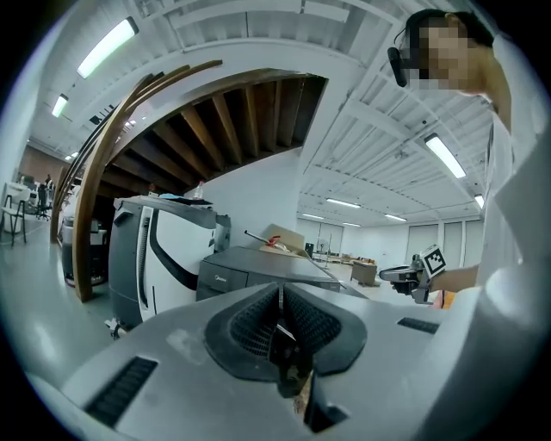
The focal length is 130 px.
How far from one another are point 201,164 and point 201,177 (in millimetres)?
235

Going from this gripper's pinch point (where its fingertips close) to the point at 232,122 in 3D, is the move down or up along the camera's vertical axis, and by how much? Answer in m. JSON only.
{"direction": "up", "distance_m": 1.099}

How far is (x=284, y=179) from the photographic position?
77.14 inches

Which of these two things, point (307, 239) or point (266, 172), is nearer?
point (266, 172)

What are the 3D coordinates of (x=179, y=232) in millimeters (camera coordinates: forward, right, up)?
(591, -512, -66)

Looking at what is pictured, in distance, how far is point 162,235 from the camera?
0.54 metres

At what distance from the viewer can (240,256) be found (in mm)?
673

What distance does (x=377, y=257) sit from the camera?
4528 mm

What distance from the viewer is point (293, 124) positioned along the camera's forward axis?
1.40 meters

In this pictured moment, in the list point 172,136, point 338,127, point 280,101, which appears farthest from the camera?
point 338,127

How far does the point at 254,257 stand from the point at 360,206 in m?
4.35

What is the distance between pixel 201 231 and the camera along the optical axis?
27.56 inches

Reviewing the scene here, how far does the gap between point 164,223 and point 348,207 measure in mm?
4619

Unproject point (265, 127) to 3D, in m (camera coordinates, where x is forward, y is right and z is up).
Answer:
(1.363, -0.135, 1.123)

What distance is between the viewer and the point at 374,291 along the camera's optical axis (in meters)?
2.96

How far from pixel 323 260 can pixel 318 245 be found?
71.7 centimetres

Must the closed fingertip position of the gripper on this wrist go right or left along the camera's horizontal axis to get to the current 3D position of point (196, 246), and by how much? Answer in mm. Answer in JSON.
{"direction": "left", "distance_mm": 465}

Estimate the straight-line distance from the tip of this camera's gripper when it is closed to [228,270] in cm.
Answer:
40.8

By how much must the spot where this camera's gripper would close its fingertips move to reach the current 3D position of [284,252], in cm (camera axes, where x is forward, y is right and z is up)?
(111.2, 6.5, -25.7)

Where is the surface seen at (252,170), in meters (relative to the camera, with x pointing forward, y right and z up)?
(1.878, -0.366, 0.750)

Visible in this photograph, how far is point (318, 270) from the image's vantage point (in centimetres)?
63.3

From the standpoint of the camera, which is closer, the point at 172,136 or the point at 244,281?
the point at 244,281

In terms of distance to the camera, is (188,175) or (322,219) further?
(322,219)

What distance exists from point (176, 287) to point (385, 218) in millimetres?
5757

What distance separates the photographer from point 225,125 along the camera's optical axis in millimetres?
1040

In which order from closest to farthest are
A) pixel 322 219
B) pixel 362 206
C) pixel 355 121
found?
pixel 355 121 → pixel 362 206 → pixel 322 219

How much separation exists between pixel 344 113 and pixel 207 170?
73.06 inches
